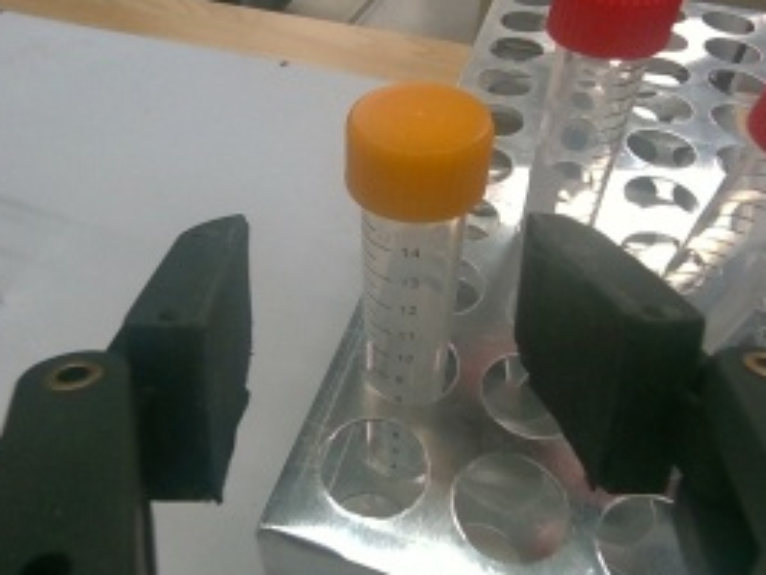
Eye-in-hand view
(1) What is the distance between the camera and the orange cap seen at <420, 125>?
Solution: 8.5 centimetres.
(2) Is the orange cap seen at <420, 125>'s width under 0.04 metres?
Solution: Yes.
